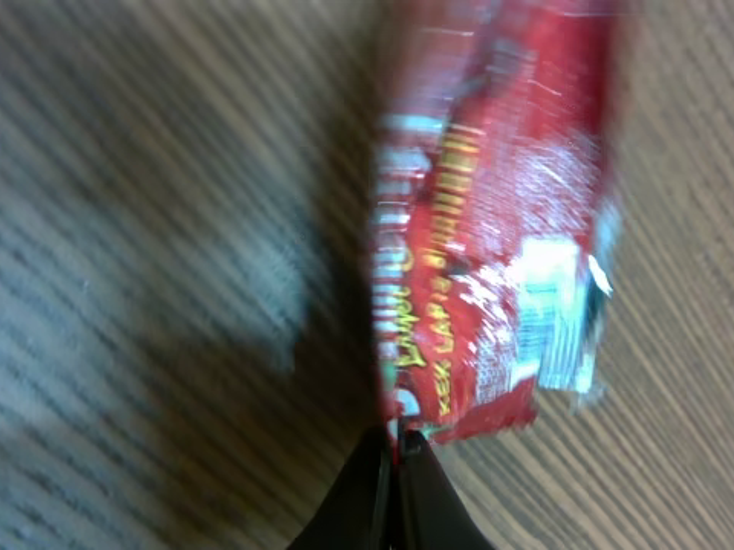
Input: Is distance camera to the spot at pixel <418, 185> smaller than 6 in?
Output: yes
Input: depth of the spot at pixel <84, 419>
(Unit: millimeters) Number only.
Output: 92
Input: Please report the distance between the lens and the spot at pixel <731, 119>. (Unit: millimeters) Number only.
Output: 141
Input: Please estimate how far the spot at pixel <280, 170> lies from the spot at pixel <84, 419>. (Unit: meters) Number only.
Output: 0.059
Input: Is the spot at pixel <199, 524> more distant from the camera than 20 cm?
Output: no
